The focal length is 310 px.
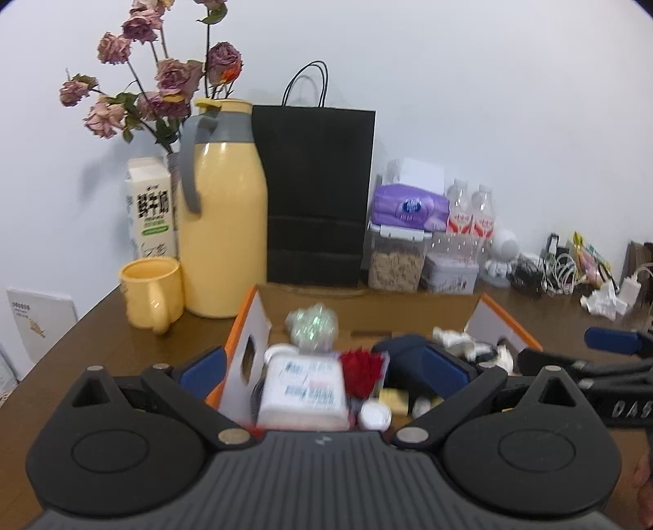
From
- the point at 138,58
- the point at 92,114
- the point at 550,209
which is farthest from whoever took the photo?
the point at 550,209

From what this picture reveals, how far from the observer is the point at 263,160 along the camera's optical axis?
501 millimetres

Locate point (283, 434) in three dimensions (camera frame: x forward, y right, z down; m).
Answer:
(0.060, -0.009, 0.036)

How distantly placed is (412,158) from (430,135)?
2.76 inches

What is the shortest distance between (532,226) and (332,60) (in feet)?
2.09

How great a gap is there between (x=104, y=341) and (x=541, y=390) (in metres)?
0.46

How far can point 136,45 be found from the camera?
0.46 metres

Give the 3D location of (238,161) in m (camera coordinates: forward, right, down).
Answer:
(0.379, -0.114, -0.149)

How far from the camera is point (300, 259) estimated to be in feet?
1.82

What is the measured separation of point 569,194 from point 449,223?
17.13 inches

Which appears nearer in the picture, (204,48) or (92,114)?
(92,114)

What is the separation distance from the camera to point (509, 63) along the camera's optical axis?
504 millimetres

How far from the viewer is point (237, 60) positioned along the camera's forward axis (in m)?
0.37

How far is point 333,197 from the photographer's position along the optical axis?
1.700 feet

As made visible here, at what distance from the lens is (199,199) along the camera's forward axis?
1.160 ft

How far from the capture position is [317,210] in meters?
0.53

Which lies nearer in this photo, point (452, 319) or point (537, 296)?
point (452, 319)

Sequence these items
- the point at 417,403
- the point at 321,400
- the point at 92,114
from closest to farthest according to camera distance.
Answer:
the point at 321,400
the point at 417,403
the point at 92,114

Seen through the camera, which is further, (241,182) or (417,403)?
(241,182)

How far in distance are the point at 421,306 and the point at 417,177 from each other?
0.891 feet

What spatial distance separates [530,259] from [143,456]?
807mm

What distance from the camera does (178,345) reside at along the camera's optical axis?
0.36 meters

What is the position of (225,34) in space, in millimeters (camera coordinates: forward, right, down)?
(479, -212, -512)
